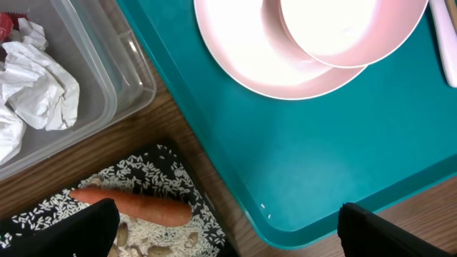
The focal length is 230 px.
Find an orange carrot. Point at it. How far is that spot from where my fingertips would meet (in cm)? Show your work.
Where the fingertips would meet: pixel (227, 211), depth ≈ 9.5 cm
Orange carrot: pixel (167, 213), depth ≈ 24.5 cm
Ahead = object depth − fingertip depth = 24.5 − 9.5 = 15.0 cm
Right of the fingertips ≈ -6.5 cm
Down from the fingertips ≈ 5.6 cm
Distance = √(ahead² + right² + down²) = √(15.0² + (-6.5)² + 5.6²) = 17.3 cm
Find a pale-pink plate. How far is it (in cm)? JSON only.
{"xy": [262, 59], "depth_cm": 23.0}
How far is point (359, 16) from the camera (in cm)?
22.2
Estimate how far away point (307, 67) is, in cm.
23.3
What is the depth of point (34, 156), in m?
0.248
